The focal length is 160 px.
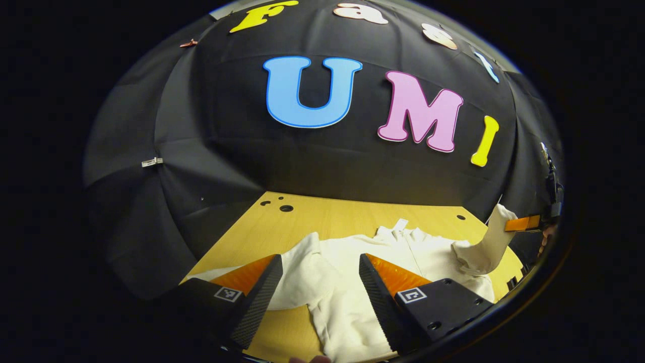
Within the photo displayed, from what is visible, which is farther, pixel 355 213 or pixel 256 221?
pixel 355 213

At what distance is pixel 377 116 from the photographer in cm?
49.0

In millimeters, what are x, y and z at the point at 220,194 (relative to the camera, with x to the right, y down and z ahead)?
(-451, 44, 624)

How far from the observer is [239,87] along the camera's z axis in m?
0.439

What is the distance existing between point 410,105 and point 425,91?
0.104 meters

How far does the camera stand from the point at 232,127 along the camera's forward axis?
53.3 centimetres

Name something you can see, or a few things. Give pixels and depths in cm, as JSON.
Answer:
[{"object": "wooden bench", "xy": [327, 214], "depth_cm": 59.7}, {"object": "black cloth wall", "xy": [211, 141], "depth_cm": 55.5}, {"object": "white zip-front sweatshirt", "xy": [350, 266], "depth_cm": 32.8}]

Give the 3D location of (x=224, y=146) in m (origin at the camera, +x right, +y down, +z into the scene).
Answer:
(-0.409, -0.188, 0.579)

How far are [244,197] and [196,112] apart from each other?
1.654 feet

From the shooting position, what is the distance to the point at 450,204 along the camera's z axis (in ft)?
2.091

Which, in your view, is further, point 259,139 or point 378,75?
point 259,139

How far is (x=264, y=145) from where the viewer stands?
0.583m

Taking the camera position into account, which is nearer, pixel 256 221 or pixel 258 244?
pixel 258 244

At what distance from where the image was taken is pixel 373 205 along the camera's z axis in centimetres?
68.1

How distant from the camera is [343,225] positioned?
1.738 ft

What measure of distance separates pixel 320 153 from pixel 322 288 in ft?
1.632

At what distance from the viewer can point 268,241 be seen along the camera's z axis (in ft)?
1.376

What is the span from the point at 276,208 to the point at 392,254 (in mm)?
447
